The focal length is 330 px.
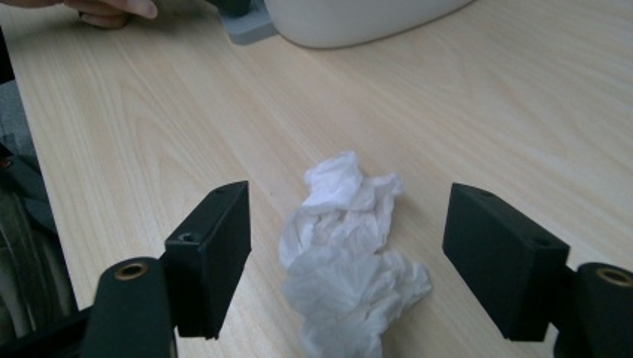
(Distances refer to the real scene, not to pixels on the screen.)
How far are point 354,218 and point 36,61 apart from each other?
0.969ft

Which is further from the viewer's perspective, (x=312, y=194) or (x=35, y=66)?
(x=35, y=66)

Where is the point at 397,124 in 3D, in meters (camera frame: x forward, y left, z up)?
(0.183, -0.046, 0.031)

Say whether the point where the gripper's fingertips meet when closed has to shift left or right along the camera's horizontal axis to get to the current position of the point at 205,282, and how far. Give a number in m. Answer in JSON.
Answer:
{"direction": "left", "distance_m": 0.032}

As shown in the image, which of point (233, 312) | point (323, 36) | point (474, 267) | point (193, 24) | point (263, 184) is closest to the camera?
point (474, 267)

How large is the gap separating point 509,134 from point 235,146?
152 mm

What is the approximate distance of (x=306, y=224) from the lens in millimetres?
139

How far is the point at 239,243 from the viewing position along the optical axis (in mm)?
92

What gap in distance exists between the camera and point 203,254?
67mm

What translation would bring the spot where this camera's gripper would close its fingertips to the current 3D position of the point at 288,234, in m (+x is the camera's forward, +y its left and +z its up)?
(0.022, 0.020, -0.017)

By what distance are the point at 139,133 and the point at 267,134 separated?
87 mm

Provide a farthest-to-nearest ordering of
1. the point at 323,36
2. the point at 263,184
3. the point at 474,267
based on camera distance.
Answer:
1. the point at 323,36
2. the point at 263,184
3. the point at 474,267

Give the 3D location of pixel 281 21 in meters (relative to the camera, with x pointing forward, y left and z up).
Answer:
(0.214, 0.023, 0.104)

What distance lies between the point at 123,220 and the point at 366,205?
0.436ft

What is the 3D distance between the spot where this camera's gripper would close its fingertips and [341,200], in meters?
0.030

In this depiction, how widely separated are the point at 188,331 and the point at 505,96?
0.193m

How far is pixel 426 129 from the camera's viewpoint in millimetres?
179

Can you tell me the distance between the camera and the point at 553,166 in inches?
6.22

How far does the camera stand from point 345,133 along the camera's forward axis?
0.608 feet

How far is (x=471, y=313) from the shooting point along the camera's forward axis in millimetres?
132

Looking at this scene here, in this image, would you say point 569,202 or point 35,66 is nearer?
point 569,202

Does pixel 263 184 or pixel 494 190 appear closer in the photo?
pixel 494 190

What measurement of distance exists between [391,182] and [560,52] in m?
0.144

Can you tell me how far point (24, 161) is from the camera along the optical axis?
34.3cm

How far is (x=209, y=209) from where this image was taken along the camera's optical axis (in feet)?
0.270

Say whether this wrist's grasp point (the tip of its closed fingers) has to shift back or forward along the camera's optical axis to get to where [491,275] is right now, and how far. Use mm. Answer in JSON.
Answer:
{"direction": "back", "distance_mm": 33}

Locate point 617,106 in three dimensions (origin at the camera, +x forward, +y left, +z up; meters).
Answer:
(0.169, -0.158, 0.038)
